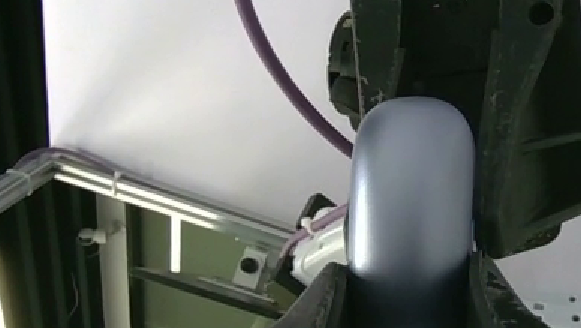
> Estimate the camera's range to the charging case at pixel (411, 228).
About 0.13m
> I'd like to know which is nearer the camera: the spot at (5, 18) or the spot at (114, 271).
The spot at (5, 18)
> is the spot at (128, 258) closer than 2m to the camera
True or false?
False
